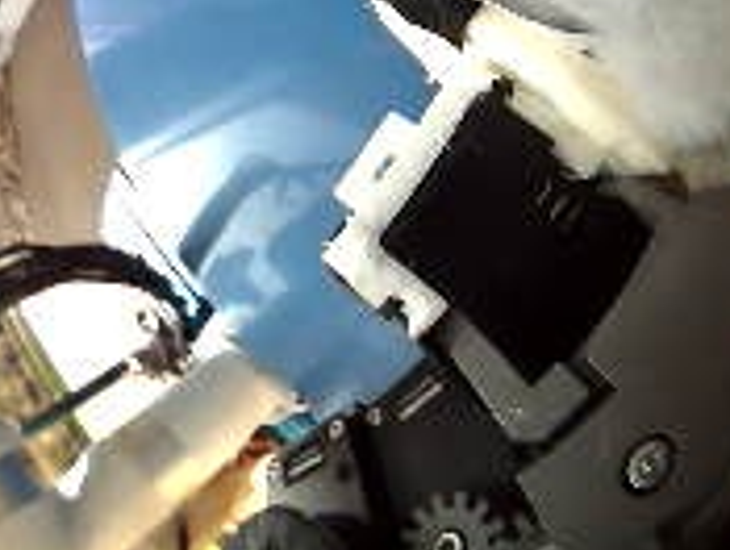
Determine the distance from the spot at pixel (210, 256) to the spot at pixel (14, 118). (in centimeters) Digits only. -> 441.7
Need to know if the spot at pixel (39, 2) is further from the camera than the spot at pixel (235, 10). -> Yes
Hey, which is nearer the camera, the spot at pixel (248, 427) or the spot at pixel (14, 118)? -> spot at pixel (248, 427)
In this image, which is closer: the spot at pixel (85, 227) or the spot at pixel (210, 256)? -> spot at pixel (210, 256)
